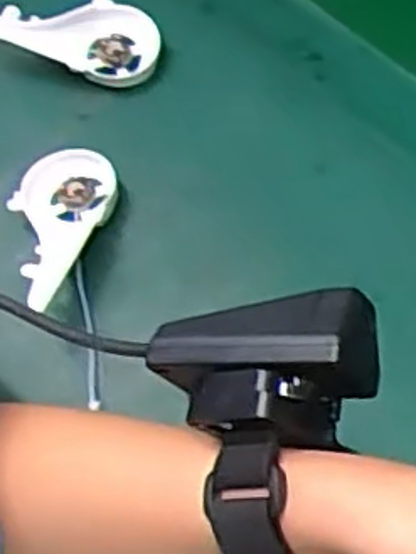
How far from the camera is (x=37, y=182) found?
1.625 ft

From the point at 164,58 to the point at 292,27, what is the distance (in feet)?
0.236

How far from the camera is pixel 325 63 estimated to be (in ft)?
1.693

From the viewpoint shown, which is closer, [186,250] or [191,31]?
[186,250]

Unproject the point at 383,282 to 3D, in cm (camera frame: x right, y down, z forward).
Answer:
(8.3, 0.2, 45.8)

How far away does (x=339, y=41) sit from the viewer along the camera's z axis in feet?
1.710

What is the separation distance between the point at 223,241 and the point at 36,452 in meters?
0.168

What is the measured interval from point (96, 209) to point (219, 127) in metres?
0.079

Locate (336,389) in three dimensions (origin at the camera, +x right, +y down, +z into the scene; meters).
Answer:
(0.040, 0.035, 0.301)

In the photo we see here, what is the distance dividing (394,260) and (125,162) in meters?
0.147

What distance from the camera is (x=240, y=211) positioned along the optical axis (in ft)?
1.598

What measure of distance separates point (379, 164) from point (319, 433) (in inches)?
8.54

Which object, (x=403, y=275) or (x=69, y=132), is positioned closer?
(x=403, y=275)

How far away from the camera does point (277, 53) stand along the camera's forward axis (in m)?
0.525

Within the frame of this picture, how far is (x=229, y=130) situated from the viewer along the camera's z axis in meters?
0.509

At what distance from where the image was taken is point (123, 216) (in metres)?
0.496

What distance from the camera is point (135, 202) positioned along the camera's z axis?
1.639 ft

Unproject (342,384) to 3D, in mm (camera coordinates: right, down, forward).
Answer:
(41, 33, 299)

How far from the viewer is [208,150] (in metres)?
0.505

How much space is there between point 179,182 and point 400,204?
113 millimetres
